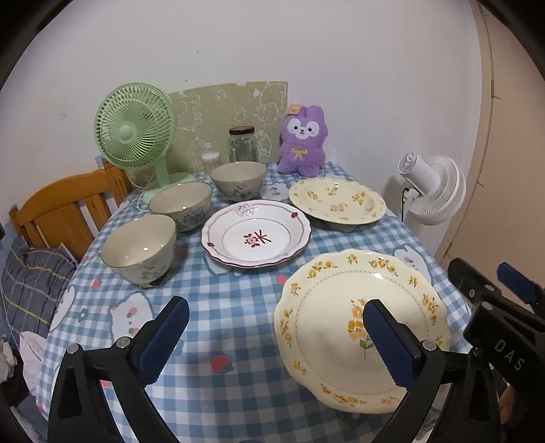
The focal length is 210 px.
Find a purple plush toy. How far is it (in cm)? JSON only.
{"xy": [303, 133], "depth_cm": 52.4}
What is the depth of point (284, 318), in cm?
20.8
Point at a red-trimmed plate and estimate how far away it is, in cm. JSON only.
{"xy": [250, 234], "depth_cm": 36.1}
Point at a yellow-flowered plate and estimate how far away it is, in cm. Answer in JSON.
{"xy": [328, 351], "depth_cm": 19.6}
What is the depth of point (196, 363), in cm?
19.0
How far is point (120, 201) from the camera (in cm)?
58.0
